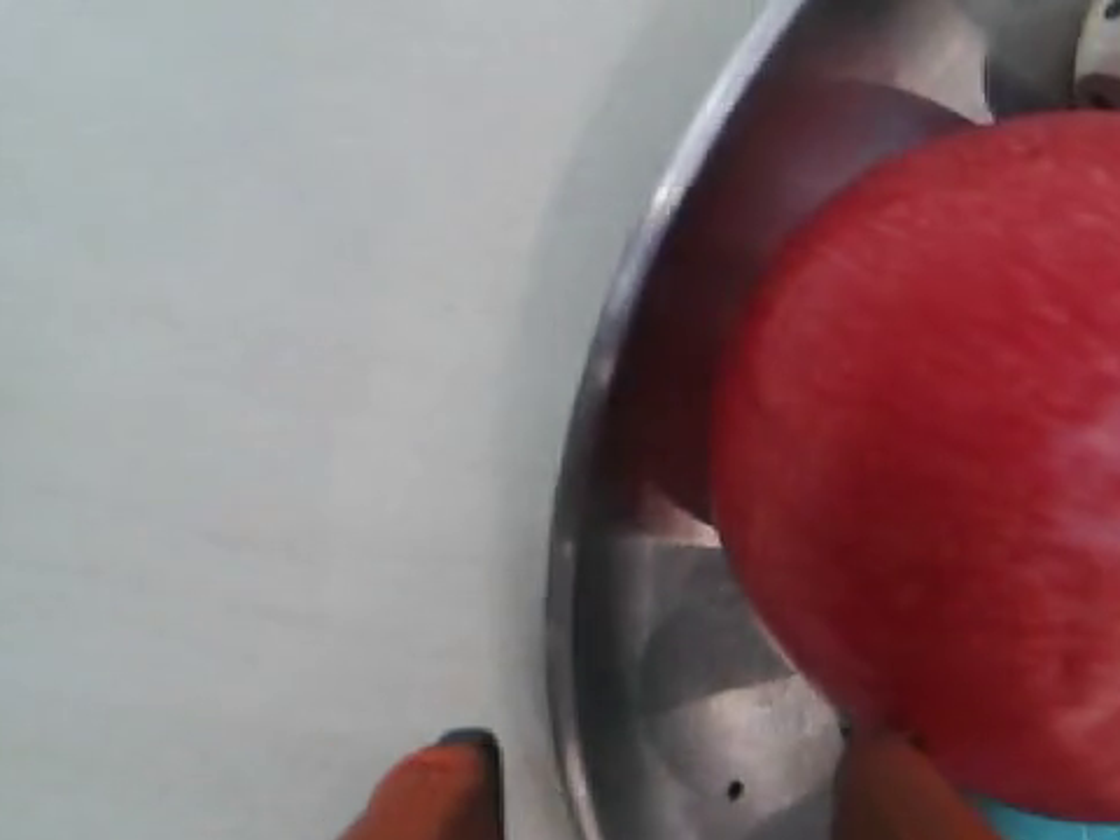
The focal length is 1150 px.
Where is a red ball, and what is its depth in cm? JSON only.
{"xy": [1067, 446], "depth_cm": 10.6}
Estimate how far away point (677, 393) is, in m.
0.152
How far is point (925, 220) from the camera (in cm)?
11.6
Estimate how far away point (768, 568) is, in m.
0.126
